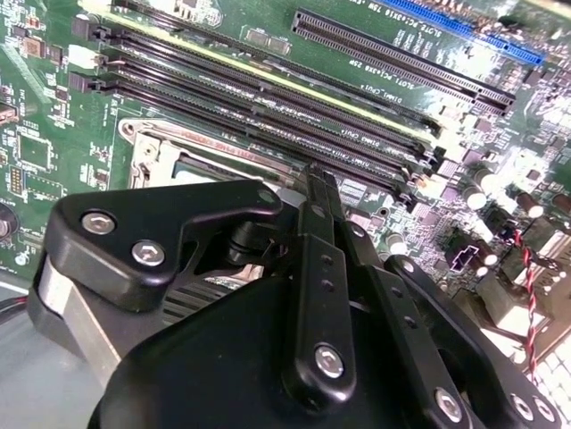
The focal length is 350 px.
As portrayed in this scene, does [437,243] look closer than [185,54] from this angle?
No

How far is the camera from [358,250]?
0.376ft

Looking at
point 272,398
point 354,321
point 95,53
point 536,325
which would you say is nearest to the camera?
point 272,398

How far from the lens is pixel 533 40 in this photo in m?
0.103

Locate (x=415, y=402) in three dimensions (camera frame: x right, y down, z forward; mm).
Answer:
(24, 36, 65)

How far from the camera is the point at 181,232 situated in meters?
0.085

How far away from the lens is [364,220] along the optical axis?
167mm

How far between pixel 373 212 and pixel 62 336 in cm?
13.4

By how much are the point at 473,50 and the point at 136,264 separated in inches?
5.56

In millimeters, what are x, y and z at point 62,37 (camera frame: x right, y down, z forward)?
(-93, -73, 147)

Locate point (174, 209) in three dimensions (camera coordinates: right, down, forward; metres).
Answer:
(-0.028, -0.001, 0.090)

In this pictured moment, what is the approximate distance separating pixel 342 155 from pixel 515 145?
0.074m

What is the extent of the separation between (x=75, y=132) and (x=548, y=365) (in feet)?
0.788

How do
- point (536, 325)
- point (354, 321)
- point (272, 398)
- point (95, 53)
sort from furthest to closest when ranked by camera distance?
point (536, 325) → point (95, 53) → point (354, 321) → point (272, 398)

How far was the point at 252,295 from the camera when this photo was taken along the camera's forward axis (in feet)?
0.264

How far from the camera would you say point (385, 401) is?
2.72 inches

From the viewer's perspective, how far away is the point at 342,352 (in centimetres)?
6.7

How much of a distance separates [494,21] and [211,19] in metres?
0.099

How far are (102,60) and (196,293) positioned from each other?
4.88 inches

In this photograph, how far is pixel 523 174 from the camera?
156 millimetres

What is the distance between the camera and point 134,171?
16.6 cm

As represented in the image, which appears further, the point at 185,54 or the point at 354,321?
the point at 185,54
